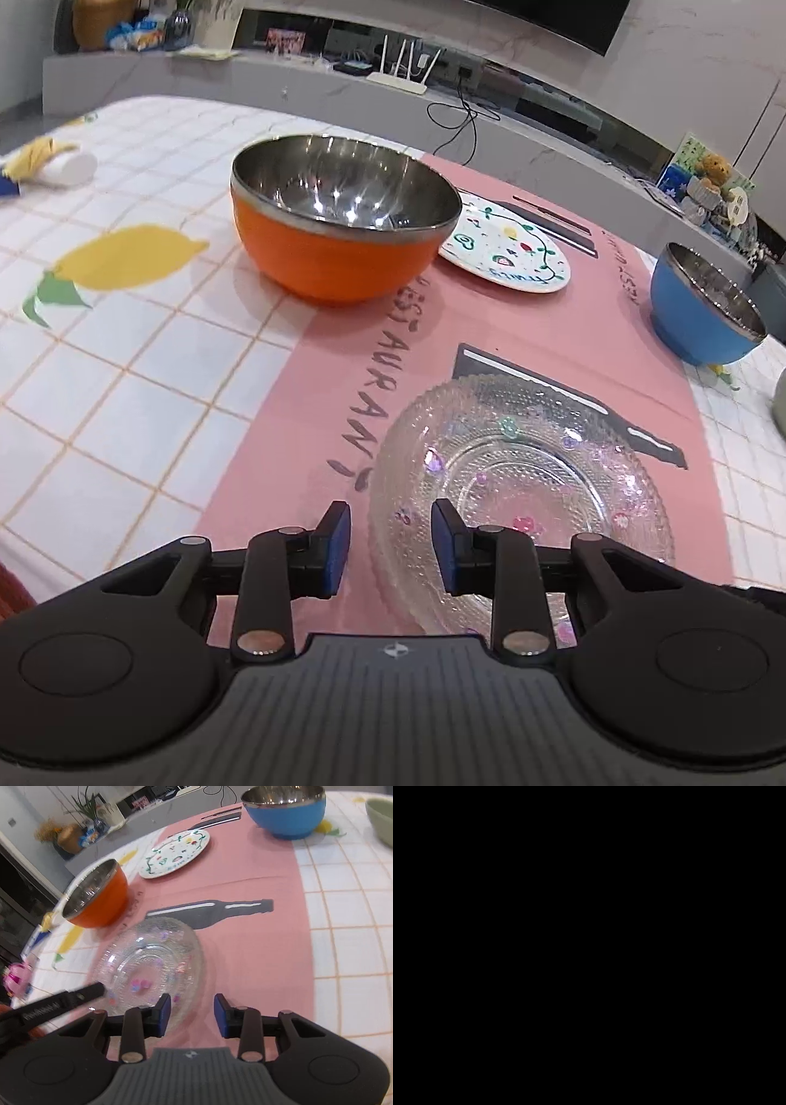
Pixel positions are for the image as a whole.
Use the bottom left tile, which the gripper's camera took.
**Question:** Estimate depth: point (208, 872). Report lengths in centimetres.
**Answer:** Around 26.6 cm.

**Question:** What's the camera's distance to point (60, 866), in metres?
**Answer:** Around 1.881 m.

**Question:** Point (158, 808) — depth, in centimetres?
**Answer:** Around 121.6 cm.

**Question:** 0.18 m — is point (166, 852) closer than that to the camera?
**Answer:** No.

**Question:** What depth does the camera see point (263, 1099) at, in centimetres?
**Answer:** Around 3.7 cm.

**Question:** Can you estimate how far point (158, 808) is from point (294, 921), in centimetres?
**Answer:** Around 146.8 cm.

